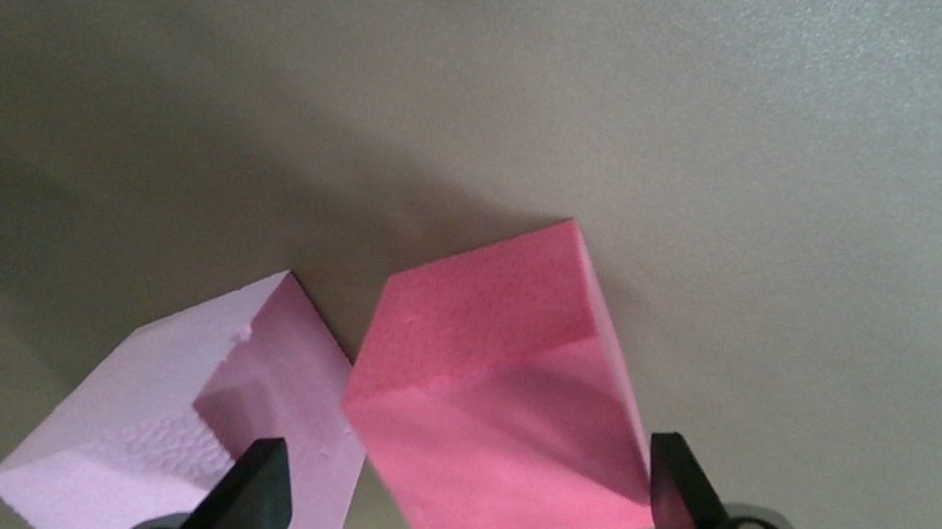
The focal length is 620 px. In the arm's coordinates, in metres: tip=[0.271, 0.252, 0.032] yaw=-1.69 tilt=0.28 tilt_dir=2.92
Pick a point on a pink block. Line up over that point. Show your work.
Pink block: at (493, 413)
Going straight down, the gripper lands at: (471, 442)
Offset right in the picture ≈ 0.007 m
Offset up in the picture ≈ 0.024 m
Picture right, in the arm's axes = (cos(yaw), sin(yaw)) = (cos(-1.69), sin(-1.69)) = (-0.119, -0.993)
Picture up, in the arm's axes = (-sin(yaw), cos(yaw)) = (0.993, -0.119)
Move = offset right · picture right + offset up · picture up = 0.007 · (-0.119, -0.993) + 0.024 · (0.993, -0.119) = (0.023, -0.010) m
Target = tip + move = (0.271, 0.252) + (0.023, -0.010) = (0.294, 0.242) m
Length of the move = √(0.023² + (-0.010)²) = 0.025 m
Lined up before moving (within 0.02 m)? 0.025 ≥ 0.02, so no
